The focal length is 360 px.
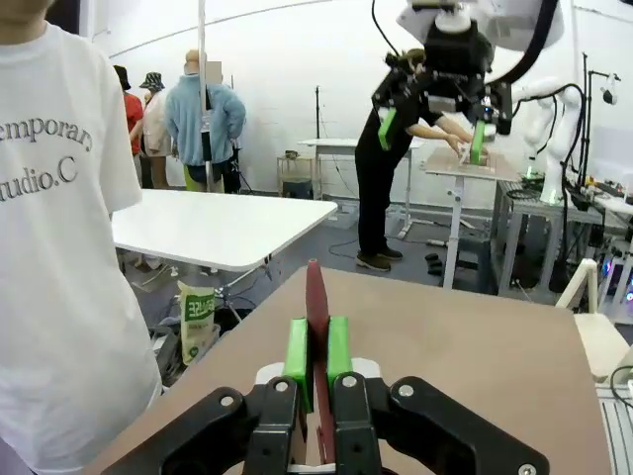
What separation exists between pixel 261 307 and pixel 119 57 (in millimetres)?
5700

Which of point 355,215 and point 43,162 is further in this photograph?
point 355,215

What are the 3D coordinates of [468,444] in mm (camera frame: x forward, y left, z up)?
(77, -39, -52)

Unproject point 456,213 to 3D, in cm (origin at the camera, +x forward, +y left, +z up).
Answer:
(215.6, -87.4, 19.2)

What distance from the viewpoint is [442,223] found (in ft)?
12.368

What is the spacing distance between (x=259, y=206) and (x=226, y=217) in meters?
0.153

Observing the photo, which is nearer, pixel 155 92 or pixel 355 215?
pixel 155 92

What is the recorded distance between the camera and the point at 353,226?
3.711 metres

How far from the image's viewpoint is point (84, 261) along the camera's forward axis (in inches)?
15.86

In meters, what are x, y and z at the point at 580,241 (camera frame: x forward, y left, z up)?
(1.942, -1.737, 0.011)

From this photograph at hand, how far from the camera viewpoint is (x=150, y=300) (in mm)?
2425

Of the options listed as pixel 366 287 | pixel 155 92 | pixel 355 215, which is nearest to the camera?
pixel 366 287

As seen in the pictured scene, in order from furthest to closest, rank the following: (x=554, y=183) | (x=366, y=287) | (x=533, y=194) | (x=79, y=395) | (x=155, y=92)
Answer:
(x=155, y=92) → (x=533, y=194) → (x=554, y=183) → (x=366, y=287) → (x=79, y=395)

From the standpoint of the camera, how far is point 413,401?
0.320 ft

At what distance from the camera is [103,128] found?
43.9 centimetres

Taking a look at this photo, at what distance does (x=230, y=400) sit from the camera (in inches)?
4.02

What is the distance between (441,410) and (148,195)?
1.707 m

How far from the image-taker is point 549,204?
185.4cm

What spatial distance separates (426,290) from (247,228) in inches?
23.34

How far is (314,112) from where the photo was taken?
4.001m

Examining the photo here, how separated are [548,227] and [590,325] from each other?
6.217ft

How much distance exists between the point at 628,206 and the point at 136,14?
20.021 feet

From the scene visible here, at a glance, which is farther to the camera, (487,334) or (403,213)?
(403,213)
